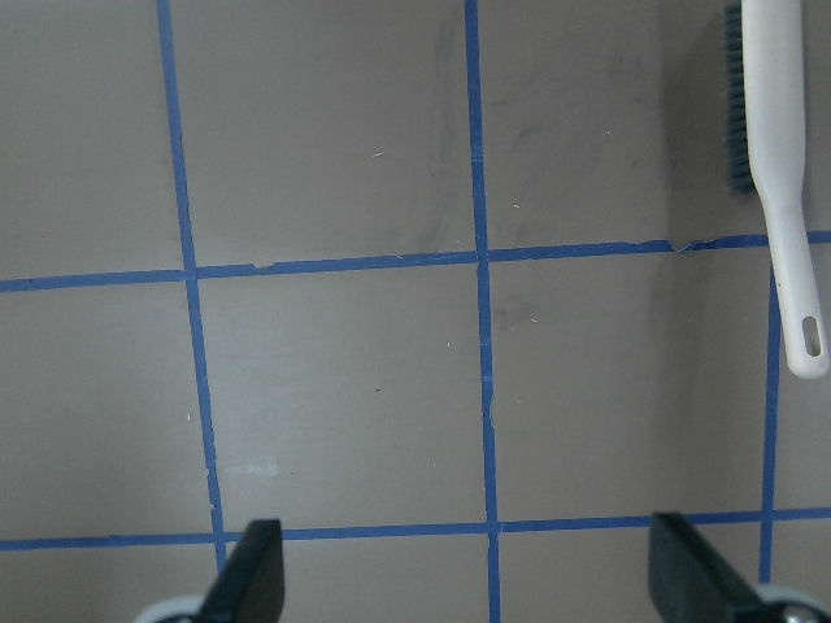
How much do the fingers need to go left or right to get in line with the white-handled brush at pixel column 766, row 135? About 231 mm right.
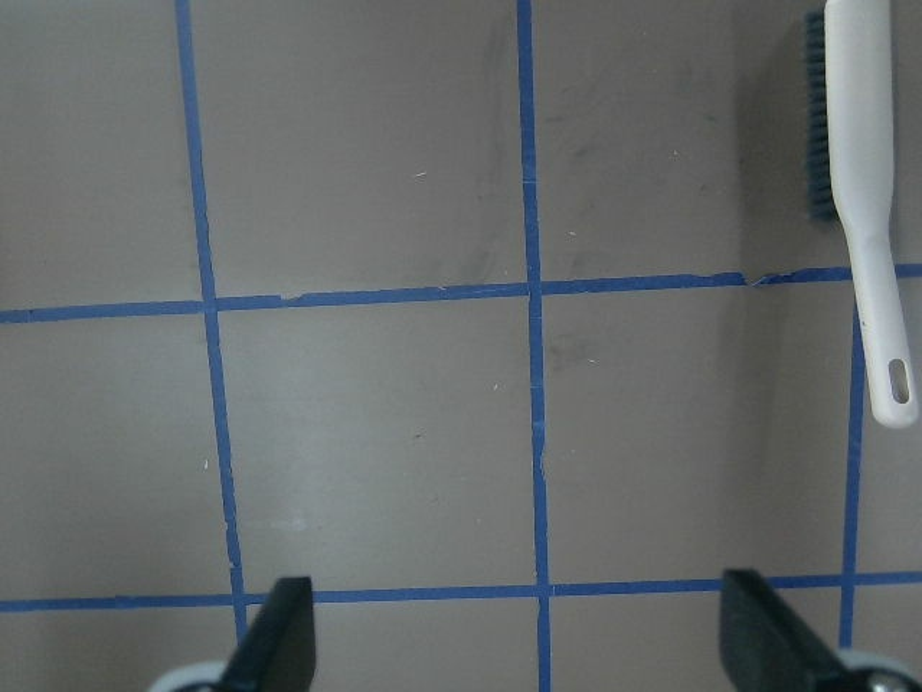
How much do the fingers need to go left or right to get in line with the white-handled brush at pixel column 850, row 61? About 224 mm right.
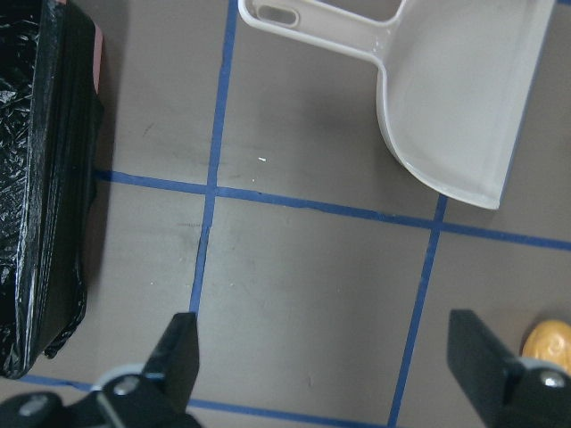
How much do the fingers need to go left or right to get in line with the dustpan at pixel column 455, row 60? About 142 mm right.
